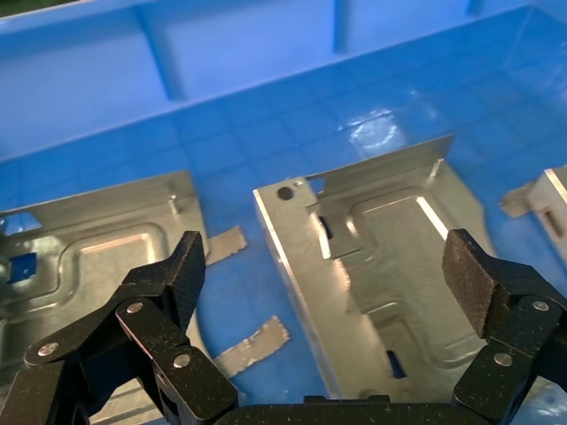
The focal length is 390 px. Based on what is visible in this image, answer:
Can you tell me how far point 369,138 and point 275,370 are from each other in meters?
0.194

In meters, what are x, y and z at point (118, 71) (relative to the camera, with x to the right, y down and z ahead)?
(-0.127, -0.109, 0.301)

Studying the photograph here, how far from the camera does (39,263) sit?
0.819 feet

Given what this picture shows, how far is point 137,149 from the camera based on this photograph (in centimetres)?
32.1

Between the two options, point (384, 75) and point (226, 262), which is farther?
point (384, 75)

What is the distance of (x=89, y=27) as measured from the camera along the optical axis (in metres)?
0.267

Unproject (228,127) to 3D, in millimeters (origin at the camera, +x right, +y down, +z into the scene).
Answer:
(-47, -73, 330)

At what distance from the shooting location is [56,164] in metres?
0.317

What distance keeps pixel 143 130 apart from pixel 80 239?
0.378 feet

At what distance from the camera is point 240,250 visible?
26.0 cm

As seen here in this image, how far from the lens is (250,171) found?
300 millimetres

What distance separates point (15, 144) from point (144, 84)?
11.4cm

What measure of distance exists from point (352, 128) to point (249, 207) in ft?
0.371

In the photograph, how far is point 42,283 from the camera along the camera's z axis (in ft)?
0.792

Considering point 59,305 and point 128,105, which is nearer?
point 59,305

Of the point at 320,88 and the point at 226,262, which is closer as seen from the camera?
the point at 226,262

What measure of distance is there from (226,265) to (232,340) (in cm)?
5.0

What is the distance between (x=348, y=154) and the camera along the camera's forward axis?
12.04 inches

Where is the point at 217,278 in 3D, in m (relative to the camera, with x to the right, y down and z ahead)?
(-0.042, 0.043, 0.249)

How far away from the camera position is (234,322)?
0.231 metres

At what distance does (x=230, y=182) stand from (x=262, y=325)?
4.49 inches
